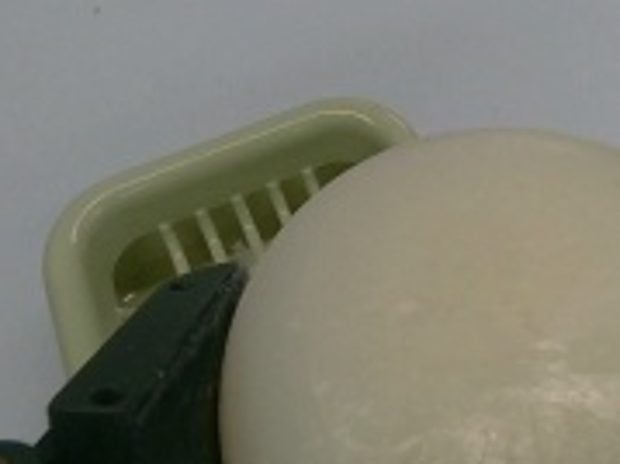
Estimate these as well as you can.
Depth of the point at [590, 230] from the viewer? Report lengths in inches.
3.0 in.
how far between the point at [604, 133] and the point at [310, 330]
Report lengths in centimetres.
15.0 cm.
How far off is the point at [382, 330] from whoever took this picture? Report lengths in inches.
2.9 in.
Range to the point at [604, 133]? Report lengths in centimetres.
19.8 cm.
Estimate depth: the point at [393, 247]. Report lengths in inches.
3.1 in.
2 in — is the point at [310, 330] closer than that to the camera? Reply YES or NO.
NO.
